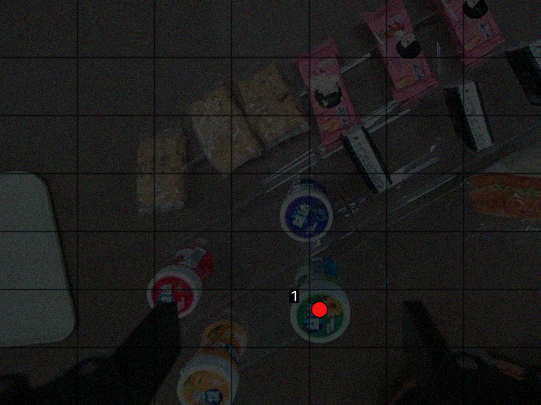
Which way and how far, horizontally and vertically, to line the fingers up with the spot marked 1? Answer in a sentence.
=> Jog 10 mm right and 92 mm down.
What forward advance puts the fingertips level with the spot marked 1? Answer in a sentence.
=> That'd be 177 mm.
